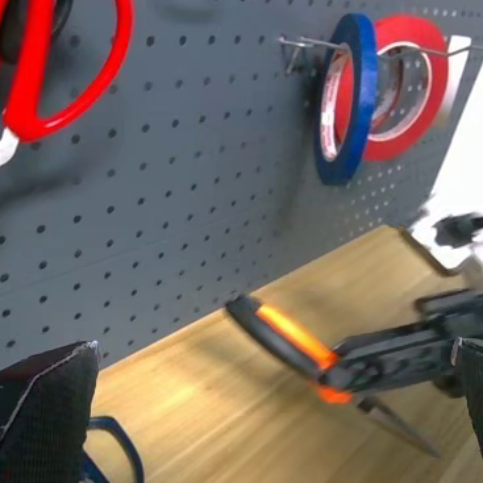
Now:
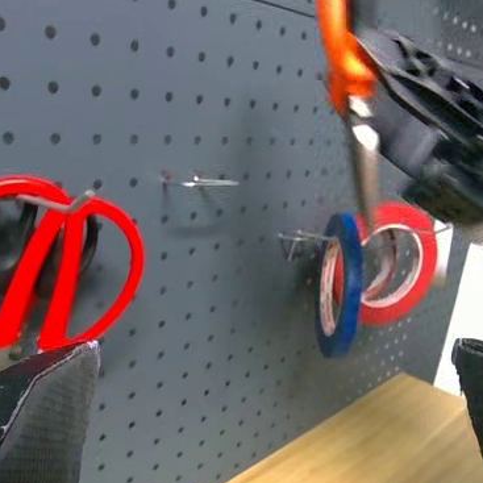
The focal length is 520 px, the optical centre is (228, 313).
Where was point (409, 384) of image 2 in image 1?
[388, 237]
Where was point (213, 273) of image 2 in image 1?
[206, 73]
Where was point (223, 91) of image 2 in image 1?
out of view
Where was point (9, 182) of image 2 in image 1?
out of view
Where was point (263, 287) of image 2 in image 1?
[258, 102]
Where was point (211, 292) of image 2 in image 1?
[201, 98]
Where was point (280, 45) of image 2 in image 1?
out of view
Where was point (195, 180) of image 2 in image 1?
out of view
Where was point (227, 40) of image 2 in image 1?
out of view
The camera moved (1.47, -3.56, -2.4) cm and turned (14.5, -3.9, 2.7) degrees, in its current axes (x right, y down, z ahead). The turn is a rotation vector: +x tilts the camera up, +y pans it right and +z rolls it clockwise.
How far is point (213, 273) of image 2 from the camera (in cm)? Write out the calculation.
In image 1: (206, 73)
Lens distortion: small
Corrected for the turn = (206, 73) rotated by (-14.5, 3.9, -2.7) degrees = (234, 219)
Shift in y = 219 - 273 = -54 px
Pixels from centre = 219 - 313 = -94 px
Depth = (focal length × move down - pixels from centre × move ahead) / shift = (520 × (-3.56) - (-94) × (-2.4)) / (-54) = (-1851.2 - 225.6) / (-54) = -2076.8 / (-54) = 38.5 cm
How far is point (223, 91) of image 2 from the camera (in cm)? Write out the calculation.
In image 1: out of view, so can't triangulate
Estimated depth ≈ 33.8 cm
